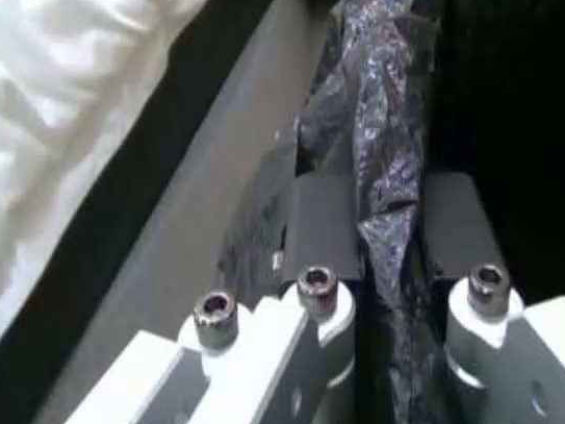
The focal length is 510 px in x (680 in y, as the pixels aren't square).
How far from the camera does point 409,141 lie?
0.110 metres

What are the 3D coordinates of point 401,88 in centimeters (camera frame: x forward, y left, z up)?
(11.3, -2.7, 2.1)

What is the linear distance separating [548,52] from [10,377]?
0.458 meters

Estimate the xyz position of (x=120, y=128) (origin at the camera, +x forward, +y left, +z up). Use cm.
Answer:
(57.5, 17.7, 7.0)

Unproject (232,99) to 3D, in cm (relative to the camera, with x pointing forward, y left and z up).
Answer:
(82.4, 7.9, 13.6)

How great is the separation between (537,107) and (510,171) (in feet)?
0.071

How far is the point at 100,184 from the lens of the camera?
0.566 metres

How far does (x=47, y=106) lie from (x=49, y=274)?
0.380ft

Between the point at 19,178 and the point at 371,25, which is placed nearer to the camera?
the point at 371,25

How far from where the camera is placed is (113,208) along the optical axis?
58.5cm

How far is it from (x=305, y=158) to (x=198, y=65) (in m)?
0.658

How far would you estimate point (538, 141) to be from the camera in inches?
7.41

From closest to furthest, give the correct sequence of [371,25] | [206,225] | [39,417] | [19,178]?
[371,25]
[19,178]
[39,417]
[206,225]

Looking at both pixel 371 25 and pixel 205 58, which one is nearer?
pixel 371 25

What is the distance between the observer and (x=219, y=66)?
2.704ft

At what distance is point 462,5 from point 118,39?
0.490 metres

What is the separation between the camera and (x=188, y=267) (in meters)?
0.679

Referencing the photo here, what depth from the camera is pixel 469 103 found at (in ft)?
0.545

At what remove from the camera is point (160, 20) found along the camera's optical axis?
0.644 metres

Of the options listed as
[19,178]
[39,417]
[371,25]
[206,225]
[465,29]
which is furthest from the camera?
[206,225]

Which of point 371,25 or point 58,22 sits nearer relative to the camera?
point 371,25

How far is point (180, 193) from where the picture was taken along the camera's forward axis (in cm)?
68.2

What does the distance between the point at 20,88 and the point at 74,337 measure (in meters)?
0.189
